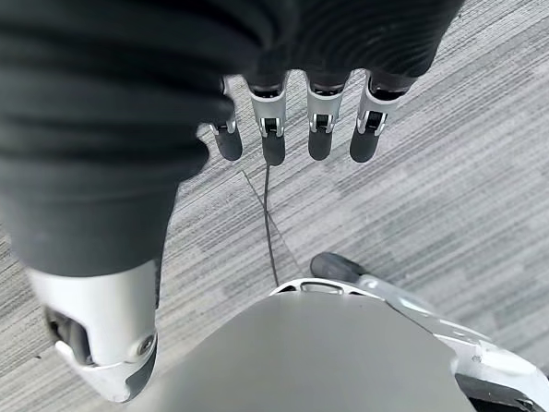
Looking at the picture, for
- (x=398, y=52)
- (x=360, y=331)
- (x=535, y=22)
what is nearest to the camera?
(x=398, y=52)

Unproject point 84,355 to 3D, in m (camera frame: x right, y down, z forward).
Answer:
(-0.051, 0.040, 0.074)

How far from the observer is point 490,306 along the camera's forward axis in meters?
0.527

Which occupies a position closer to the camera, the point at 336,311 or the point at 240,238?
the point at 336,311

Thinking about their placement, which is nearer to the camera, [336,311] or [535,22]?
[336,311]

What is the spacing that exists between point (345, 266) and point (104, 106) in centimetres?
54.3

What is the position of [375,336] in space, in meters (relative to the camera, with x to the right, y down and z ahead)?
(0.053, 0.069, 0.151)

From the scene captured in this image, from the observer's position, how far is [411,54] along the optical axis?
8.5 cm

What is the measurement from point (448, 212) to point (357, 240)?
172 millimetres

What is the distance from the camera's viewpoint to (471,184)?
0.552 meters

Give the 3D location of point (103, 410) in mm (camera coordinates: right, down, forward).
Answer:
(-395, 473, 630)

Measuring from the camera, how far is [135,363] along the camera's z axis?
0.268 feet

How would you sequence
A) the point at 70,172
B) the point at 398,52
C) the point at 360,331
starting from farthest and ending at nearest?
the point at 360,331 → the point at 398,52 → the point at 70,172

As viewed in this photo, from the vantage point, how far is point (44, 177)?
0.050 meters

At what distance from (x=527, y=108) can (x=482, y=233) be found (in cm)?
24.2

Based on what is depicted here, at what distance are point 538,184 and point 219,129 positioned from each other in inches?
24.69

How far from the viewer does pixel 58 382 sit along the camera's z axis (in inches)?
25.72

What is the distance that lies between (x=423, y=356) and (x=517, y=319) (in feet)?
1.761

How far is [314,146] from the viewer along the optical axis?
0.611ft

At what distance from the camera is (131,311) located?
0.073 metres

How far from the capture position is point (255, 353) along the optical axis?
0.448 feet

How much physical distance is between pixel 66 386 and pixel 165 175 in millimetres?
873

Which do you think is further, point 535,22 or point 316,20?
point 535,22
